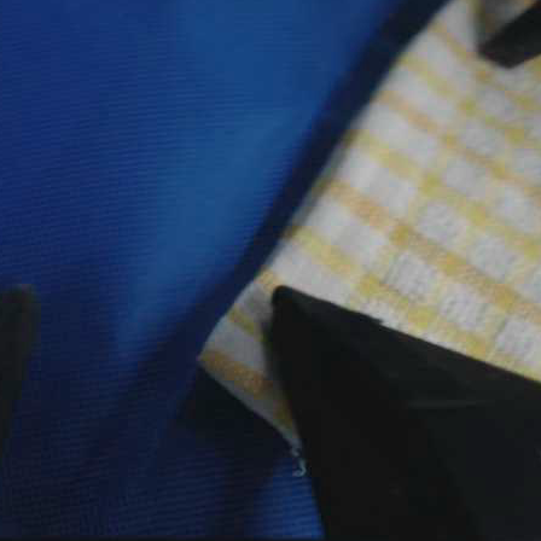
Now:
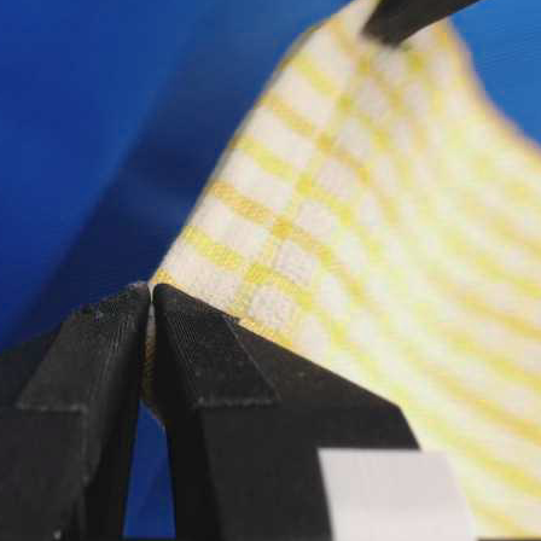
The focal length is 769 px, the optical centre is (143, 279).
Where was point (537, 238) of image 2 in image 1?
out of view
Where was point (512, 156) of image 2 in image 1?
out of view
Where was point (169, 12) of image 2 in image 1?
out of view
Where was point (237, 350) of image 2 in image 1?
on the gripper
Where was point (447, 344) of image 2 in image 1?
out of view
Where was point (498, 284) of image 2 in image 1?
out of view
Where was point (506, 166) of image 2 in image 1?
out of view
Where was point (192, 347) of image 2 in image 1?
on the gripper
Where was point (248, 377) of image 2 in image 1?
on the gripper
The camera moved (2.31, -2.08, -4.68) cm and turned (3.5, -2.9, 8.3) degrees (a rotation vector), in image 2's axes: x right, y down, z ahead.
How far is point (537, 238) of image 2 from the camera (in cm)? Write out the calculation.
Same point in image 1: out of view, so can't triangulate
Depth ≈ 20.8 cm
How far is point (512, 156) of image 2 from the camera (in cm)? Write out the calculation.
Same point in image 1: out of view, so can't triangulate
Depth ≈ 21.6 cm
